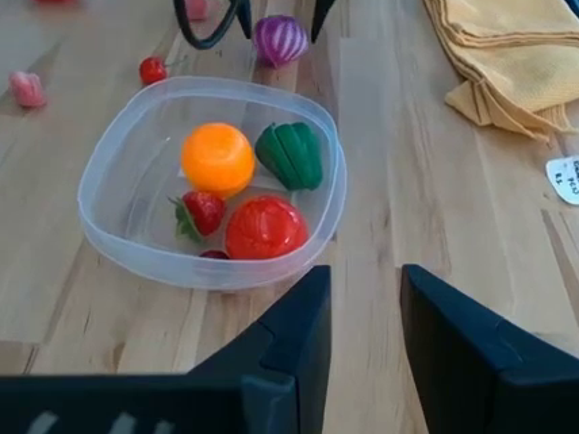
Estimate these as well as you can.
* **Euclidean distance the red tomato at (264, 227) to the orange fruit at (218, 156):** 6.4 centimetres
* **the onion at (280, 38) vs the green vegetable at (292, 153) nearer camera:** the green vegetable
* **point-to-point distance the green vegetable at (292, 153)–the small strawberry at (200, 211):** 8.0 centimetres
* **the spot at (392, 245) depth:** 33.3 centimetres
